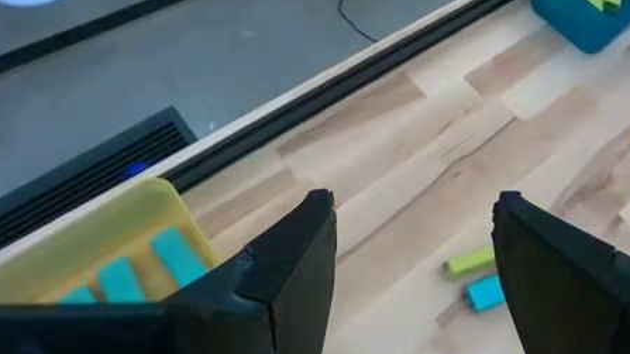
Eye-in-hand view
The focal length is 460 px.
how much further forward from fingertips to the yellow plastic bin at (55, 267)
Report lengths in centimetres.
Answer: ~20.4 centimetres
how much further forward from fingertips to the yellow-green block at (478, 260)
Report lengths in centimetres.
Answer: ~25.2 centimetres
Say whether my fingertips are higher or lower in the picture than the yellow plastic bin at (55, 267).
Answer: higher
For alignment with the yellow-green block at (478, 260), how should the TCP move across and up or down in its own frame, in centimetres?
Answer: right 8.3 centimetres, down 19.5 centimetres
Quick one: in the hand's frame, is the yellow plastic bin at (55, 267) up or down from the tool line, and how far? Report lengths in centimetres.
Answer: down 16.9 centimetres
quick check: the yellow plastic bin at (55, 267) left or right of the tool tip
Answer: left
